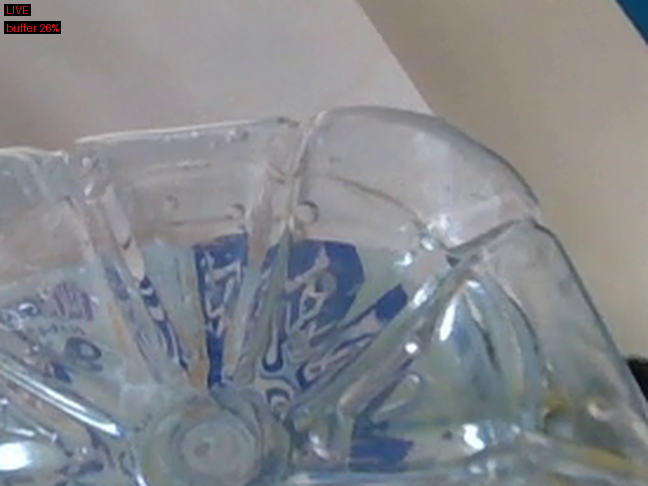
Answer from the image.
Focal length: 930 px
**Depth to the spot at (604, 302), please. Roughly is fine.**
0.73 meters

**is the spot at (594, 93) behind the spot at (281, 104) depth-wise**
yes

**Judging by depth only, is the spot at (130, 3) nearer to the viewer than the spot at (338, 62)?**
yes

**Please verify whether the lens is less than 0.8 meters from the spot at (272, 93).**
yes

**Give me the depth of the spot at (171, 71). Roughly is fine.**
0.51 meters

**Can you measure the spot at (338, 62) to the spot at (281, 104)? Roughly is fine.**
0.08 meters

